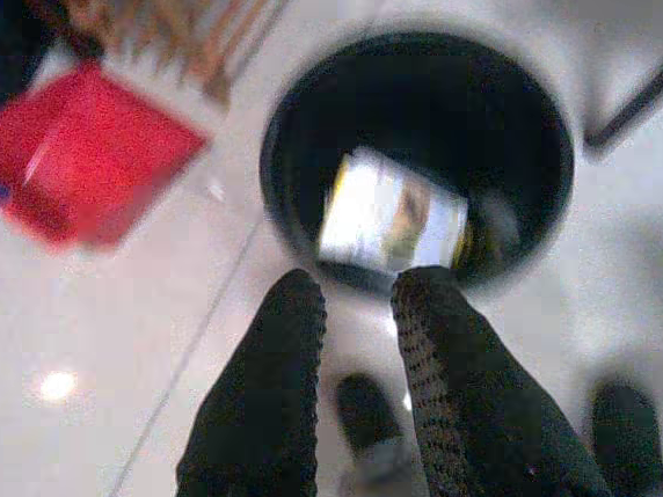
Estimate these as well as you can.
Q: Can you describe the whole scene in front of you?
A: I'm looking down at a shiny, pale tiled floor, with my two dark gripper fingers reaching towards a round black bin that has a mostly white item with a printed picture in it. To the left are a red dustpan and what look like brown bristles. Dark shoes are visible near the bottom, and the image is rather blurry.
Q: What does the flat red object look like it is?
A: A dustpan
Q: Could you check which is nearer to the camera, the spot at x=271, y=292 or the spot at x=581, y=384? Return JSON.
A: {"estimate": "spot at x=271, y=292"}
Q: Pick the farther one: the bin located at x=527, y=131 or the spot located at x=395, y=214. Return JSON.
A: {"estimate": "spot located at x=395, y=214"}
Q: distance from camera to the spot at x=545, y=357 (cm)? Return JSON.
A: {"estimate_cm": 59.9}
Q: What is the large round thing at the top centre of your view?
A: A black bin
